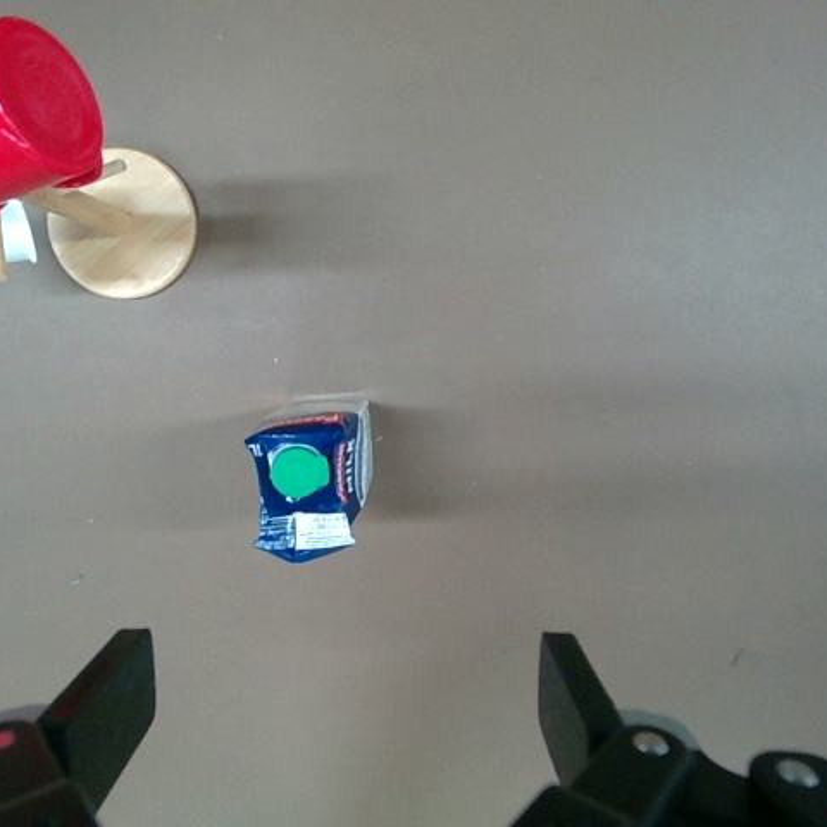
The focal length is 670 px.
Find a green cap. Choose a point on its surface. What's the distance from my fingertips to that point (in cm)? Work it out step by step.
Where the fingertips would meet: at (346, 673), depth ≈ 16.4 cm
Green cap: at (300, 469), depth ≈ 40.4 cm
Ahead = object depth - fingertip depth = 40.4 - 16.4 = 24.0 cm
Right of the fingertips ≈ -4.2 cm
Down from the fingertips ≈ -3.3 cm
Straight-line distance = sqrt(ahead^2 + right^2 + down^2) = sqrt(24.0^2 + (-4.2)^2 + (-3.3)^2) = 24.6 cm
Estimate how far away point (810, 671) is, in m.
0.632
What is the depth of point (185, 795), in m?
0.648
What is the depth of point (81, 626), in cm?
62.4
